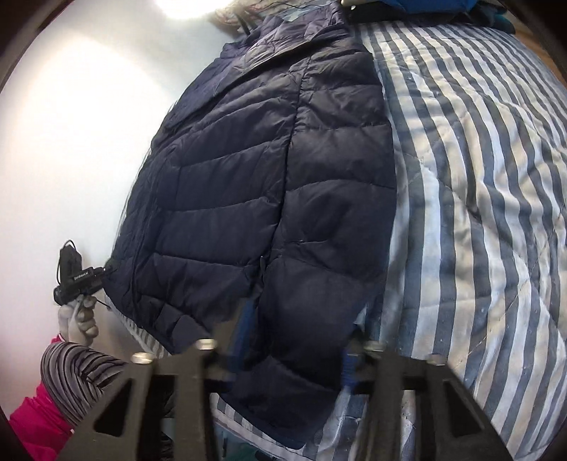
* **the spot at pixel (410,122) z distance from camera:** 0.127 m
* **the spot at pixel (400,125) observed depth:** 0.132 m
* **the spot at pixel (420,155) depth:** 0.119 m
